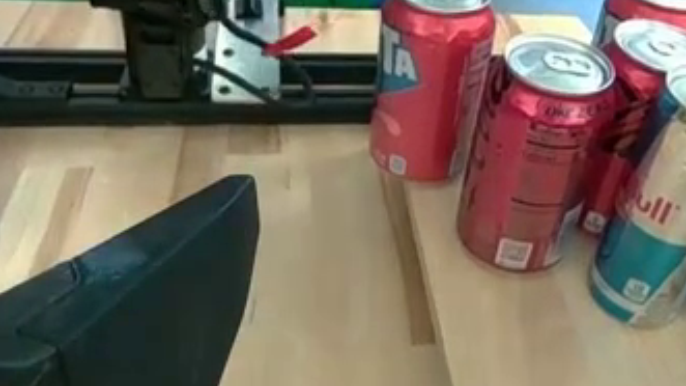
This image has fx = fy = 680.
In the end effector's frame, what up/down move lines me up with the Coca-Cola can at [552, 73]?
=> It's 0.045 m down in the gripper's frame.
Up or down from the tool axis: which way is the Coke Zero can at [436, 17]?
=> You'd move down.
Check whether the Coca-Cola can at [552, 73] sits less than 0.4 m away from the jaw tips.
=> Yes
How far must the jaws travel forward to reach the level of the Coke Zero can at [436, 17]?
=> Approx. 0.253 m.
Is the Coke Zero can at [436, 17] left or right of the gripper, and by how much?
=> Probably 0.012 m left.
